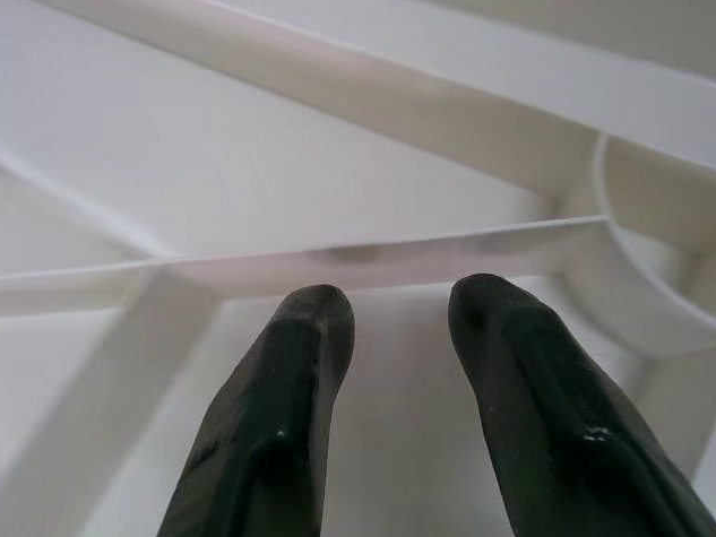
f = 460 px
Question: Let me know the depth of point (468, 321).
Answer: about 3.5 inches

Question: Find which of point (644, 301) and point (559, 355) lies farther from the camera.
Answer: point (644, 301)

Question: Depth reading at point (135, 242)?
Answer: about 5.9 inches

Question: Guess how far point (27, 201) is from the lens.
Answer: about 6.8 inches

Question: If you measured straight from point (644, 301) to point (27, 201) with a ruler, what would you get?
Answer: about 8.0 inches

